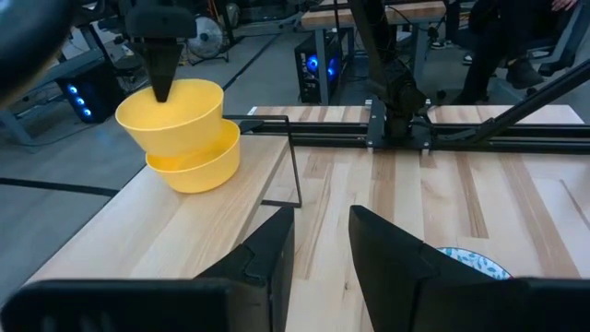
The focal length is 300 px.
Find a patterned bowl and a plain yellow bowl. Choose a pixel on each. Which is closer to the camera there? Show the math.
Patterned bowl: at (494, 267), depth ≈ 34.0 cm
Plain yellow bowl: at (172, 127), depth ≈ 29.8 cm
Compare the depths: 29.8 < 34.0
Closer: plain yellow bowl
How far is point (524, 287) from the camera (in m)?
0.036
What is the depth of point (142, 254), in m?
0.302
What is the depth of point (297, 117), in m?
0.779
